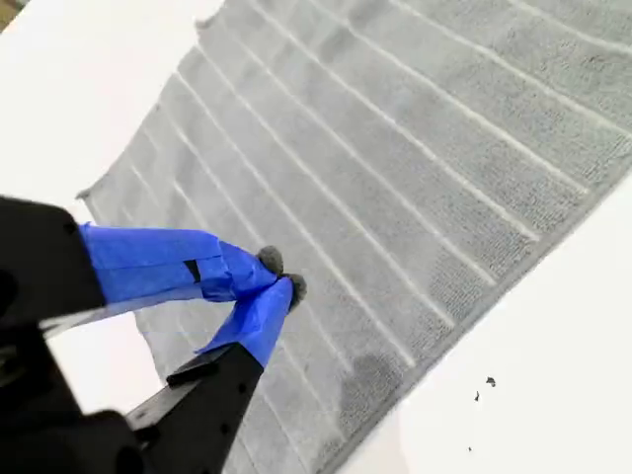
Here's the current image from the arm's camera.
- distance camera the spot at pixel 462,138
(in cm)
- Relative to the camera, the spot at pixel 462,138 sits at a depth of 20.6 centimeters.
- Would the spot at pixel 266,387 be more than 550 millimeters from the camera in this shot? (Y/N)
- N.
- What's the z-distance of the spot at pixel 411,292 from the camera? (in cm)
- Looking through the camera, the spot at pixel 411,292 is about 20.5 centimeters away.
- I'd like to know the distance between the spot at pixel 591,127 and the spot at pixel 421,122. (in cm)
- Measured in 3D, the distance from the spot at pixel 591,127 to the spot at pixel 421,122 is 7.2 centimeters.
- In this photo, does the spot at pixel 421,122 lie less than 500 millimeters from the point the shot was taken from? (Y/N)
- Y.
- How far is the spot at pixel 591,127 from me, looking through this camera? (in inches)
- From the lens, the spot at pixel 591,127 is about 7.0 inches away.
